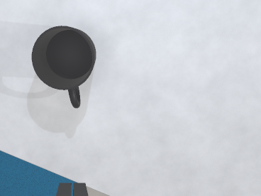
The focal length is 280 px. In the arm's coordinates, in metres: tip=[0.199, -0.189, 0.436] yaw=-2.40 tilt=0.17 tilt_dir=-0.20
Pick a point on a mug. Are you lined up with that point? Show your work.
Mug: at (64, 59)
Where the gripper would land: (94, 81)
Offset right in the image ≈ -0.052 m
Offset up in the image ≈ 0.035 m
Image right, in the arm's axes = (cos(yaw), sin(yaw)) = (cos(-2.40), sin(-2.40)) = (-0.737, -0.675)
Image up, in the arm's axes = (-sin(yaw), cos(yaw)) = (0.675, -0.737)
Move = offset right × image right + offset up × image up = -0.052 × (-0.737, -0.675) + 0.035 × (0.675, -0.737) = (0.062, 0.009) m
Goal = tip + move = (0.199, -0.189) + (0.062, 0.009) = (0.261, -0.180) m
Length of the move = √(0.062² + 0.009²) = 0.063 m
Lined up (within 0.02 m)? 0.063 ≥ 0.02, so no
